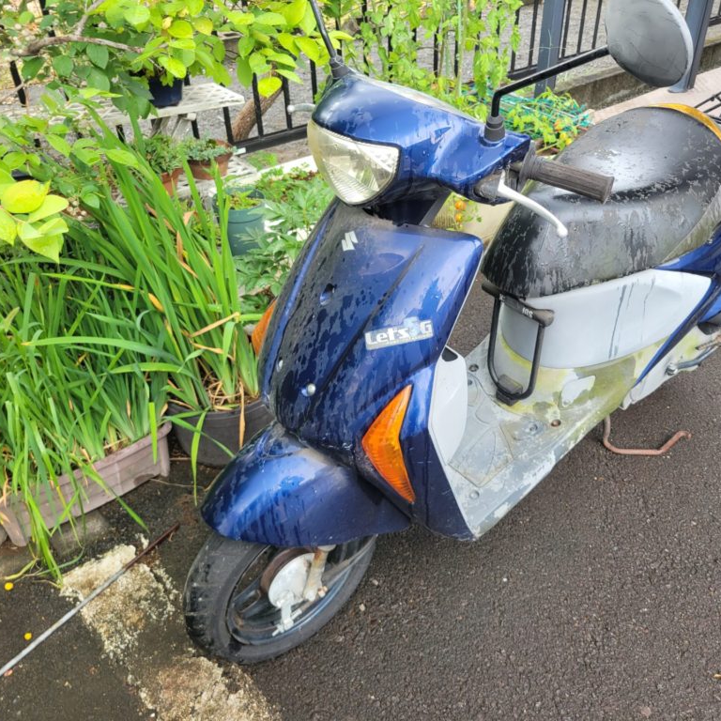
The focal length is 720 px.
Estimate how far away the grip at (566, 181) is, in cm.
90.6
